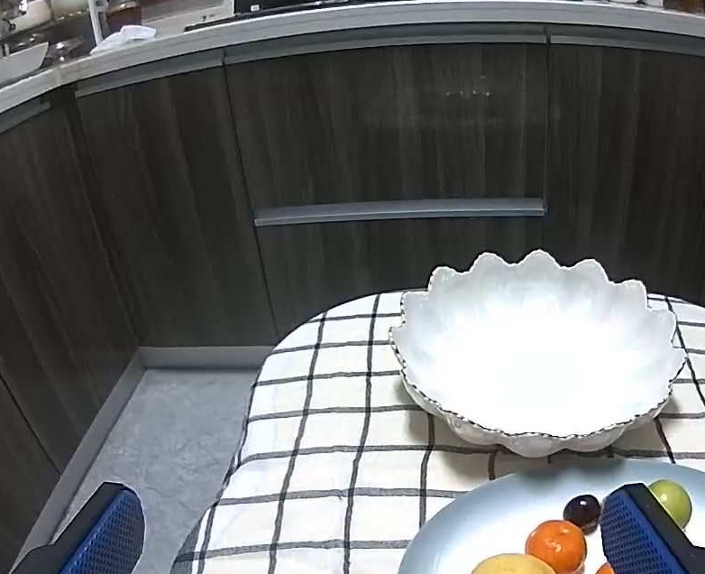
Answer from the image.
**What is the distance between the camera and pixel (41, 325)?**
0.997 metres

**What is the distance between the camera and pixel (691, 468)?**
0.384 metres

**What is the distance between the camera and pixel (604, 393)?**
0.505 metres

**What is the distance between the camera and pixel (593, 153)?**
0.982 metres

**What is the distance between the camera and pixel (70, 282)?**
1.100 metres

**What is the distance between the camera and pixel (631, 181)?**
0.998 metres

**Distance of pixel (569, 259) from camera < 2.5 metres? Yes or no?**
yes

